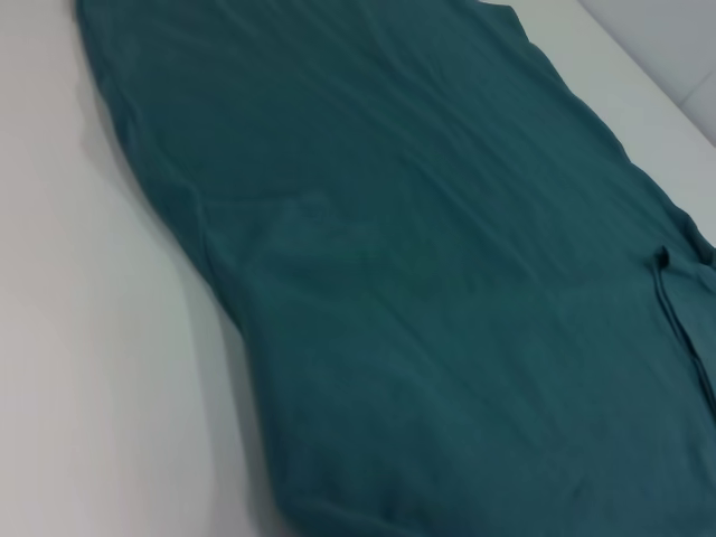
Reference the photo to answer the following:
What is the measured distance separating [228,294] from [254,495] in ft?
0.270

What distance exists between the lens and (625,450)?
0.344 meters

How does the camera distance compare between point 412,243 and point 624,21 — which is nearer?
point 412,243

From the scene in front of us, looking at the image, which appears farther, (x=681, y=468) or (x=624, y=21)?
(x=624, y=21)

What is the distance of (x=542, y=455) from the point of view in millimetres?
305

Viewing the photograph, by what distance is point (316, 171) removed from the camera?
367mm

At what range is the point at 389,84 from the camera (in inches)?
19.80

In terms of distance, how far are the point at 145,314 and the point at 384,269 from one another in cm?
12.8

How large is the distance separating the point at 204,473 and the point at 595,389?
0.753 feet

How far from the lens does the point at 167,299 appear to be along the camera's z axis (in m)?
0.262

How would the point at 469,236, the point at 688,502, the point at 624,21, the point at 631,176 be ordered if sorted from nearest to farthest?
the point at 688,502 → the point at 469,236 → the point at 631,176 → the point at 624,21

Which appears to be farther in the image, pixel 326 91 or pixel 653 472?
pixel 326 91

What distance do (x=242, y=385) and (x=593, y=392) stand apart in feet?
0.668

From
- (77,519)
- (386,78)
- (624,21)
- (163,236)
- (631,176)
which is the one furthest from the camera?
(624,21)

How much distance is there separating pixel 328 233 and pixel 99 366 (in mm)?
138

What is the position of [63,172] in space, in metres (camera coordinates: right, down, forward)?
(-0.116, -0.041, 0.278)

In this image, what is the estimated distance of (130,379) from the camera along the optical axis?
0.231 meters

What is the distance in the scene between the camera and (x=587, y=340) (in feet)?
1.306

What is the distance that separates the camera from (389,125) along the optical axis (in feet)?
1.490

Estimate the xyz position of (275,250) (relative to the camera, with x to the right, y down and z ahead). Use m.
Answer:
(-0.034, -0.010, 0.303)

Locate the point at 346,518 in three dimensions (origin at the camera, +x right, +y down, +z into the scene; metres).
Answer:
(-0.002, 0.080, 0.225)

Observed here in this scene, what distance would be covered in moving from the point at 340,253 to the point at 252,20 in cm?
21.3

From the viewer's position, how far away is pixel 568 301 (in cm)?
41.9
